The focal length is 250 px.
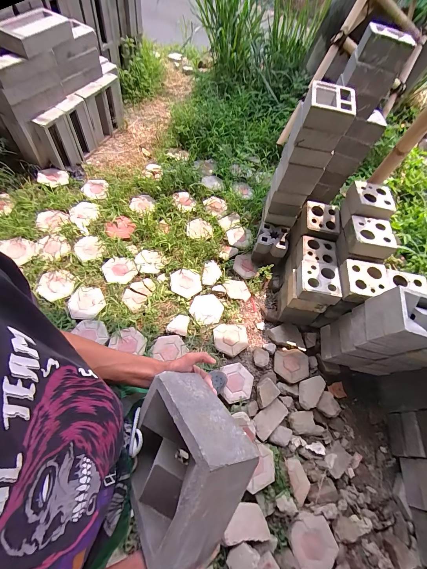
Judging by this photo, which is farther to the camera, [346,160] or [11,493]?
[346,160]

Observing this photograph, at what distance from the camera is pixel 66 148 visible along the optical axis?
1.80 metres

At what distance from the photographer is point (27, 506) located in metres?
0.22

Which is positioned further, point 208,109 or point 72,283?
point 208,109

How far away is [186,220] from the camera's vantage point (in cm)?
178.4

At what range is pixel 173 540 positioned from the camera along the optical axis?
32.9cm

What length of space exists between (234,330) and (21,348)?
4.415ft

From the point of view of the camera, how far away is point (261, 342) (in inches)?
59.90

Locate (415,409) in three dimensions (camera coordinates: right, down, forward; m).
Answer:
(1.013, 0.629, 1.255)

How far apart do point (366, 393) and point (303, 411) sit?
1.329 ft

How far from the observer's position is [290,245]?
1582 millimetres

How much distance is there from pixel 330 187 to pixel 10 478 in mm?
1840

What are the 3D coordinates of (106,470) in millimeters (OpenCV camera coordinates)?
(-139, 243, 327)

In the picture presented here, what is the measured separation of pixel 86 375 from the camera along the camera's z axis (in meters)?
0.30

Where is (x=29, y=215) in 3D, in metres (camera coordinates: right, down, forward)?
(-1.181, -0.442, 1.607)

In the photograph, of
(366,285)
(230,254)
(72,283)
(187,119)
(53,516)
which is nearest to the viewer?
(53,516)

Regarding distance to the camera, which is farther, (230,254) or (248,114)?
(248,114)

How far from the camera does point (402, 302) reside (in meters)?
0.98

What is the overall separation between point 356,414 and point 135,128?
104.77 inches

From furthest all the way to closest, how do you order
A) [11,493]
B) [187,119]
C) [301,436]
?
[187,119] → [301,436] → [11,493]

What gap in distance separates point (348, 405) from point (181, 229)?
148.8cm

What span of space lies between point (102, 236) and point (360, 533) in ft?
6.88

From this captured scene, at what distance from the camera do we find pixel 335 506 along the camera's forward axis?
1210 mm
